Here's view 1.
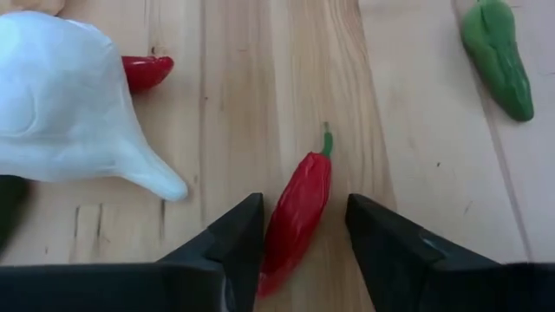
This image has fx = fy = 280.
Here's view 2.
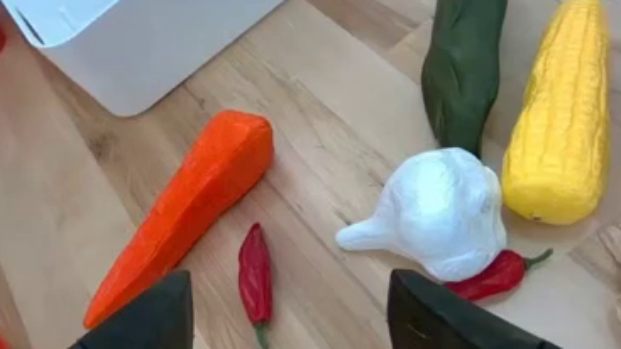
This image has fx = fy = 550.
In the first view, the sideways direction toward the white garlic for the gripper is left.
